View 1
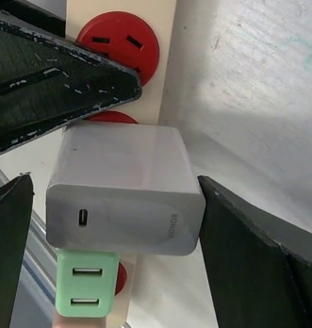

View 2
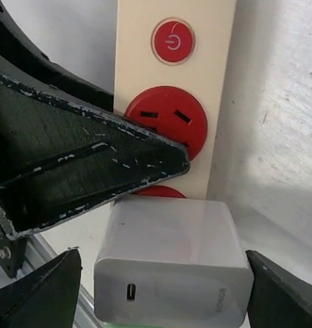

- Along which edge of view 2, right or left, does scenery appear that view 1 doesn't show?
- left
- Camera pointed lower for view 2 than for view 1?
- no
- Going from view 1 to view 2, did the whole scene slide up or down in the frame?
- down
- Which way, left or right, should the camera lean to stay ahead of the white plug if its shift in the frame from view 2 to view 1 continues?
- left
